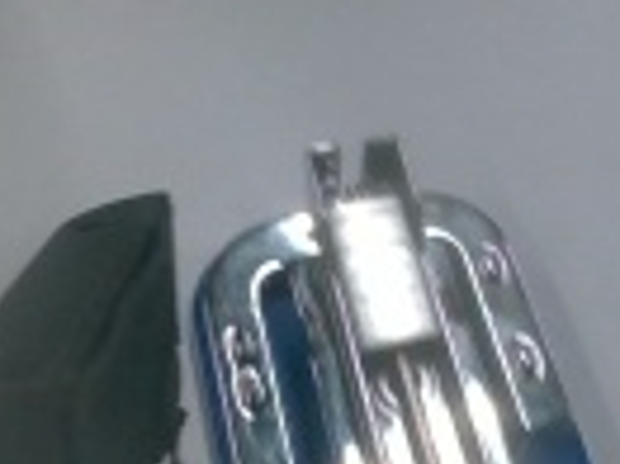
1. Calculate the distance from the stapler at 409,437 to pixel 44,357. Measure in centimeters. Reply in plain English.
Going straight from the stapler at 409,437 to pixel 44,357 covers 8.2 centimeters.
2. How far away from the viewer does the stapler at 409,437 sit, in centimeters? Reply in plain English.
From where the picture was taken, the stapler at 409,437 is about 14.6 centimeters away.
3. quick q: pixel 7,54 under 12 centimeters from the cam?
no
